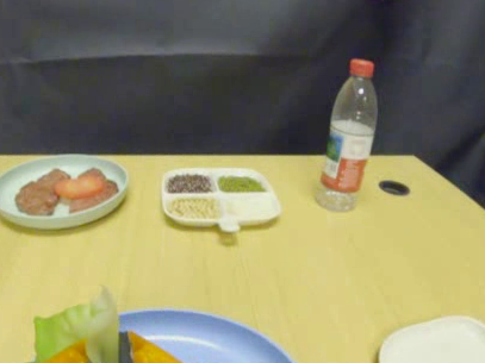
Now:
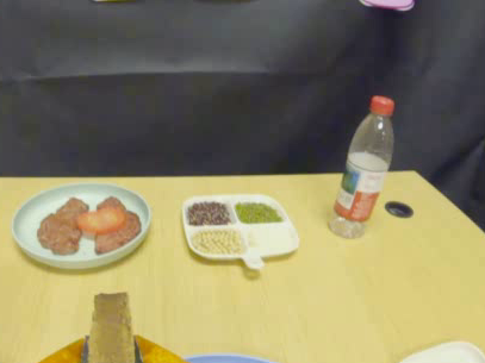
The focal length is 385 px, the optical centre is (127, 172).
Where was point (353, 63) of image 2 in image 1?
[346, 47]
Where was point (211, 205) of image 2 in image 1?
[193, 177]
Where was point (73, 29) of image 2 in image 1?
[67, 14]
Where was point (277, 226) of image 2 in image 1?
[258, 196]
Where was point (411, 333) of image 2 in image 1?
[404, 305]
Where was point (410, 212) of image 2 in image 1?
[406, 191]
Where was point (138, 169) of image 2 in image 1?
[129, 149]
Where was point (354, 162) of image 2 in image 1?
[337, 128]
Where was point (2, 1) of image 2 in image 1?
out of view
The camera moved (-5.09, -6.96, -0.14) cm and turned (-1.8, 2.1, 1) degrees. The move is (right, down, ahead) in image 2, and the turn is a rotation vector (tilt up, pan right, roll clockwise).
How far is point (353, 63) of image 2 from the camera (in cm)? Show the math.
In image 1: (346, 47)
Lens distortion: too large to triangulate
Depth by eye ≈ 71.0 cm
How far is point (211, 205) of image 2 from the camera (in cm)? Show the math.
In image 1: (193, 177)
Lens distortion: too large to triangulate
Depth by eye ≈ 58.8 cm
